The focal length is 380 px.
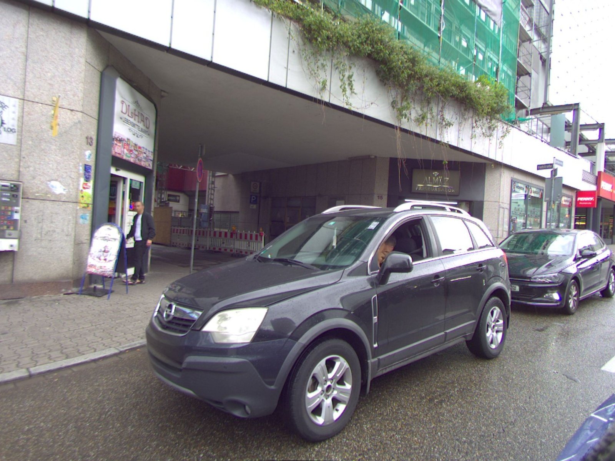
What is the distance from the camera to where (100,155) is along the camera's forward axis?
6.89 m

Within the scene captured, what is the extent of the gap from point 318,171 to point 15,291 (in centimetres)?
1414

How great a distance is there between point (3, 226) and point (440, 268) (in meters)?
6.13

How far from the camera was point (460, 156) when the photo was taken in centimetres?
1560

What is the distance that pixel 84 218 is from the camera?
21.9ft

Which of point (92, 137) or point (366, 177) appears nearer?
point (92, 137)

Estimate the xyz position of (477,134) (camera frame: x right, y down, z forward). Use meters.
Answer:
(6.27, -3.40, 14.18)

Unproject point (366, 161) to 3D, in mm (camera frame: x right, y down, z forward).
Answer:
(2523, -2843, 16474)

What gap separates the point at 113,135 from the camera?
7132 millimetres

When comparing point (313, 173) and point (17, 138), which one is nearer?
point (17, 138)

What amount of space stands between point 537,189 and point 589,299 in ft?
38.8

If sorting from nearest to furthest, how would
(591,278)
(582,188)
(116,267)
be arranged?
1. (116,267)
2. (591,278)
3. (582,188)

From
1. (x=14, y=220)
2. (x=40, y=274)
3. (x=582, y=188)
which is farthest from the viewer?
(x=582, y=188)

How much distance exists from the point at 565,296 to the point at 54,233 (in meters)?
8.58

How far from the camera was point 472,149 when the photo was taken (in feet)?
46.1

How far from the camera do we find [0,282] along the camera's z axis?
578 centimetres

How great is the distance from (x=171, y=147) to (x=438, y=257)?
15.9 meters

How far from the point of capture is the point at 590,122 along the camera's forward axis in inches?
1013

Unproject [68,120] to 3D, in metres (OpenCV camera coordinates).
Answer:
(-4.01, -1.78, 6.28)

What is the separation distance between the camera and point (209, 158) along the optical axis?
19396 millimetres

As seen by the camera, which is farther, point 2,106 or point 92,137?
point 92,137

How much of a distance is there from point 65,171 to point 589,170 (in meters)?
26.4

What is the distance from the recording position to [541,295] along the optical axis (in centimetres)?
656
